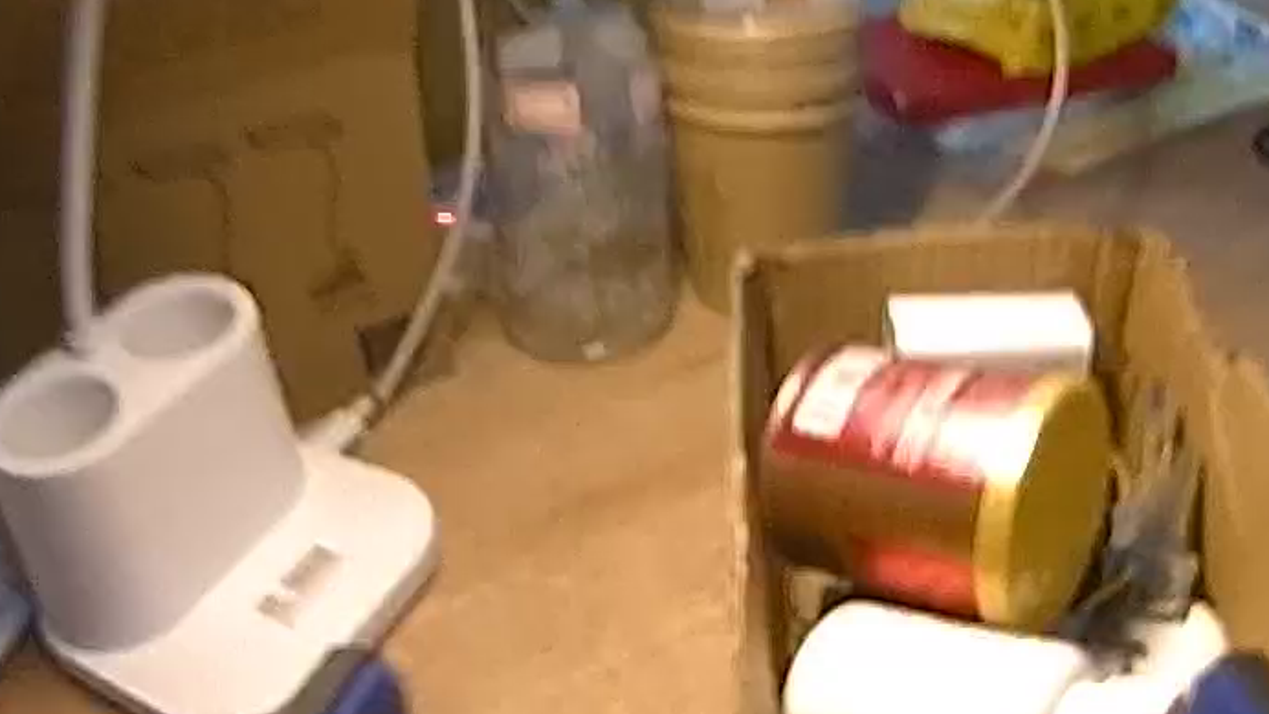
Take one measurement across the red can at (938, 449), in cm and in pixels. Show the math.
Actual size ≈ 5.3 cm
Opposite edges: (923, 608), (948, 358)
Size in the image = √((948 − 923)² + (608 − 358)²) = 251 px
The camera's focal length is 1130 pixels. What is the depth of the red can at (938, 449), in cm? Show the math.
Distance = focal length × actual size / size in the image = 1130 × 5.3 / 251 = 23.9 cm
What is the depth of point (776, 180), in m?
0.37
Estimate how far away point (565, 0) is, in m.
0.47
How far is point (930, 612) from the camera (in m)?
0.24
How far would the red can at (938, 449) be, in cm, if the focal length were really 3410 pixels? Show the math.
Distance = focal length × actual size / size in the image = 3410 × 5.3 / 251 = 72.0 cm
